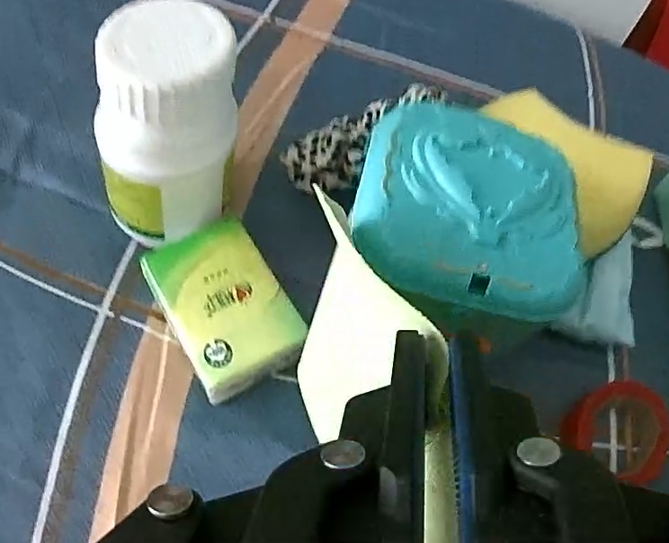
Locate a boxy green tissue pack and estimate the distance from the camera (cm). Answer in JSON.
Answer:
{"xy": [225, 307], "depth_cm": 21.1}

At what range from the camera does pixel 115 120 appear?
17.8 centimetres

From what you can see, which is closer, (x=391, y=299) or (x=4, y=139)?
(x=391, y=299)

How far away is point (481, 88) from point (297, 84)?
0.402 ft

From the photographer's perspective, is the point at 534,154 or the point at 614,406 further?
the point at 614,406

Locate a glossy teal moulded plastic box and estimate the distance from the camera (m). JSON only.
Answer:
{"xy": [472, 217], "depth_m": 0.172}

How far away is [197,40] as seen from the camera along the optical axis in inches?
6.81

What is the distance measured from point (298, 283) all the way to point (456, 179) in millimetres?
97

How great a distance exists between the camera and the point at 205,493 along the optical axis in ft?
0.64

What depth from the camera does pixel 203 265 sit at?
0.22m

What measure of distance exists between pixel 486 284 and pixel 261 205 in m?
0.13

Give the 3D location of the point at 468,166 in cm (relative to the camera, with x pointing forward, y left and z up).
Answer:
(18.2, -4.5, 3.5)

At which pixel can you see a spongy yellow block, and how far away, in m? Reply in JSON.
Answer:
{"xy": [598, 172], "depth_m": 0.237}

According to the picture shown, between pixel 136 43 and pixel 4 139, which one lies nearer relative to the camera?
pixel 136 43

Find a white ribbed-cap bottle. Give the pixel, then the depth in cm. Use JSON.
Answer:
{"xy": [166, 118], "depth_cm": 17.4}

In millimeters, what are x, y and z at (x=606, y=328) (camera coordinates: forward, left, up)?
(235, -125, -29)

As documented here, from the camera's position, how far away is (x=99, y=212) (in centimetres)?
24.4

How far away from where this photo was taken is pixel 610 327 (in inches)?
9.26

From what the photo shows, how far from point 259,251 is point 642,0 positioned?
44.1 cm

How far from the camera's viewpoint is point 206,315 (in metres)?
0.21

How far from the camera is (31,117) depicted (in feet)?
0.84
